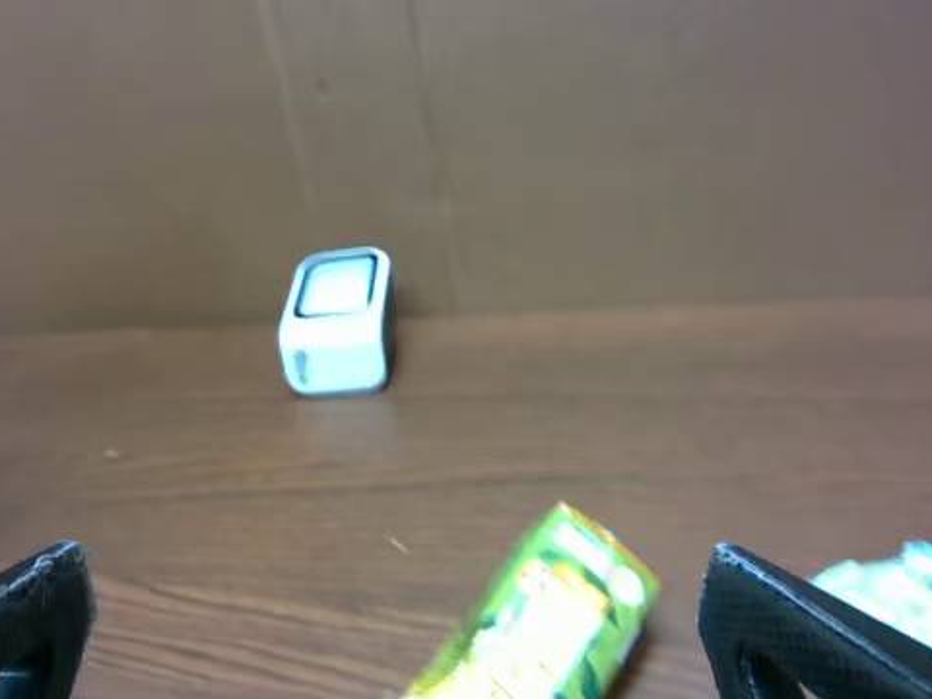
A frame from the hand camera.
the green carton at column 542, row 641 lateral displacement: 58 millimeters to the right
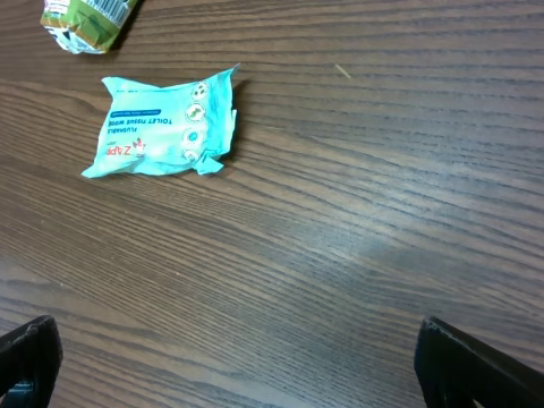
the toilet tissue wipes packet at column 167, row 130 lateral displacement: 48 millimeters to the left
